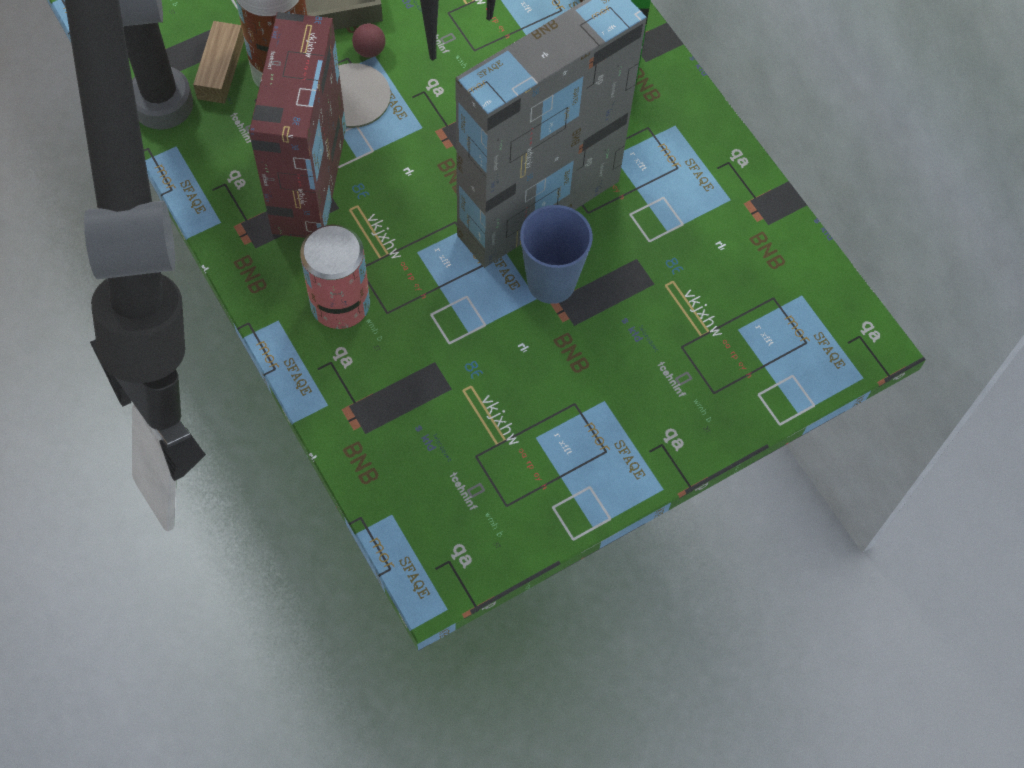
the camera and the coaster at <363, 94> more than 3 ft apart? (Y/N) Y.
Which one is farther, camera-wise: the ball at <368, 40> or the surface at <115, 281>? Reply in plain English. Depth comparison of the ball at <368, 40> and the surface at <115, 281>: the farther is the ball at <368, 40>.
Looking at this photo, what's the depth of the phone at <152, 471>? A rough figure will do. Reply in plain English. The phone at <152, 471> has a depth from the camera of 5 ft.
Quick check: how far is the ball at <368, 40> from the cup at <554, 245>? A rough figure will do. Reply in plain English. The real-world distance between the ball at <368, 40> and the cup at <554, 245> is approximately 1 ft.
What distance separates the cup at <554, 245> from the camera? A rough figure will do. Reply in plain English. The depth of the cup at <554, 245> is 6 ft.
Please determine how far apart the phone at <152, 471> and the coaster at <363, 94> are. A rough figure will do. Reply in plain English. The actual distance between the phone at <152, 471> and the coaster at <363, 94> is close to 2 ft.
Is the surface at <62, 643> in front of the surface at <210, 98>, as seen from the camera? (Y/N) N.
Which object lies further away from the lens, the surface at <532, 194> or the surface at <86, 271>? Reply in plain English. Measured from the camera, the farther of the surface at <532, 194> and the surface at <86, 271> is the surface at <86, 271>.
